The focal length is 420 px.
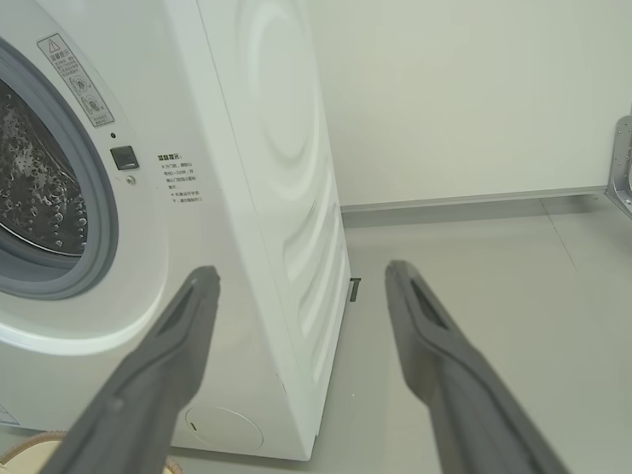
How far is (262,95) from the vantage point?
0.446 meters

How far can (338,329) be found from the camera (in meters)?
0.767

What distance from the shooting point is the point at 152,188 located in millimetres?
381

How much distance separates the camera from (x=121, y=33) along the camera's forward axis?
0.304 meters

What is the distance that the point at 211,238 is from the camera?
0.392 meters

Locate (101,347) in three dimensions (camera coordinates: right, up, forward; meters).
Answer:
(-0.271, -0.140, 0.532)

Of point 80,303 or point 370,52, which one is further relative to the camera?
point 370,52

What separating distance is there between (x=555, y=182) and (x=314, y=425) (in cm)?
77.4

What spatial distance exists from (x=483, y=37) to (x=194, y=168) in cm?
73.6

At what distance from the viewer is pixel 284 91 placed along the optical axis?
0.511m

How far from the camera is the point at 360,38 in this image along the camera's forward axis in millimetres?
867

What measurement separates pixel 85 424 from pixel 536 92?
3.305ft

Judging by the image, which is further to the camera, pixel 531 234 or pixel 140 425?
pixel 531 234

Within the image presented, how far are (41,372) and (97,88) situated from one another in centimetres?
44.4

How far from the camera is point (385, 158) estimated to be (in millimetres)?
1001

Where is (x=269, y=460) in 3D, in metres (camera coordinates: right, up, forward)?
(-0.066, -0.319, 0.613)

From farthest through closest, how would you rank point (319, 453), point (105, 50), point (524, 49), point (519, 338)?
point (524, 49)
point (519, 338)
point (319, 453)
point (105, 50)

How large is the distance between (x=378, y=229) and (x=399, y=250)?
0.400 feet

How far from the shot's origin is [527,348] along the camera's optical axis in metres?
0.708

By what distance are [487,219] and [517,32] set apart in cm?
42.9

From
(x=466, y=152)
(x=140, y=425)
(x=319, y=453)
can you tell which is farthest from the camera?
(x=466, y=152)

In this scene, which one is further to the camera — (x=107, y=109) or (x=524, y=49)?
(x=524, y=49)

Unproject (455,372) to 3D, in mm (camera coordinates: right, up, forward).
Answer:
(26, -25, 80)
